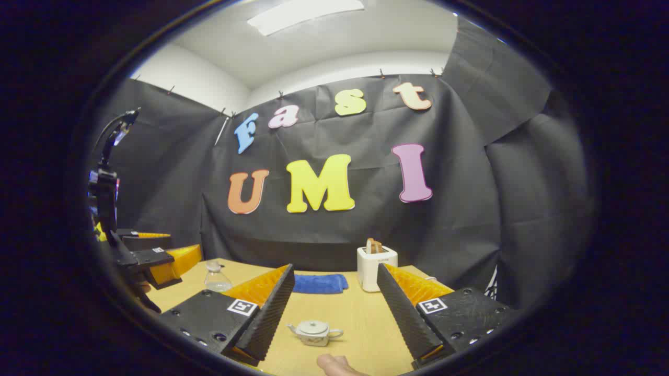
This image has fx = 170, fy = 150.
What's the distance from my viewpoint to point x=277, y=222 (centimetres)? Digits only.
82.5
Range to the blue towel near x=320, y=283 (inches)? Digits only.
22.4
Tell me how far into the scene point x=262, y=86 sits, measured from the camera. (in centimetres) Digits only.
196.1
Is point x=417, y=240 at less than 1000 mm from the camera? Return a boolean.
True
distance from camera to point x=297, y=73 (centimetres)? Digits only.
185.3
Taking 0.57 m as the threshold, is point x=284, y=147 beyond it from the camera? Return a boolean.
True
